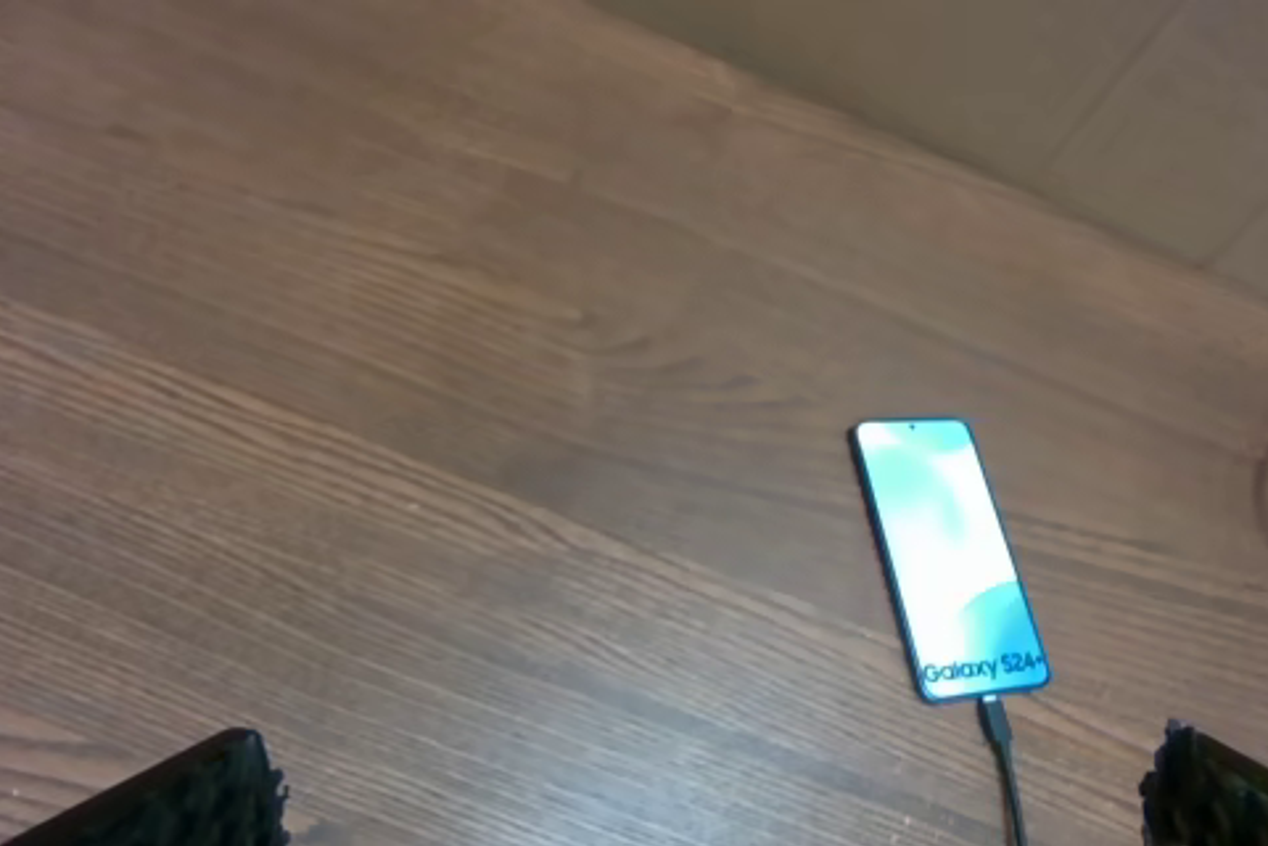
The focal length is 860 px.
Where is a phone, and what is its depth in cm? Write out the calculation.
Position in the image: (962, 604)
Edge pixels: (912, 422), (988, 695)
Apparent size = sqrt((988 - 912)^2 + (695 - 422)^2) = 283 px
Real size: about 15.3 cm
Distance from the camera = focal length * real size / apparent size = 860 * 15.3 / 283 = 46.5 cm
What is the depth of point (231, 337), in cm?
42.2
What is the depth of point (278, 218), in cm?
46.0
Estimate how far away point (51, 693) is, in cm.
33.6
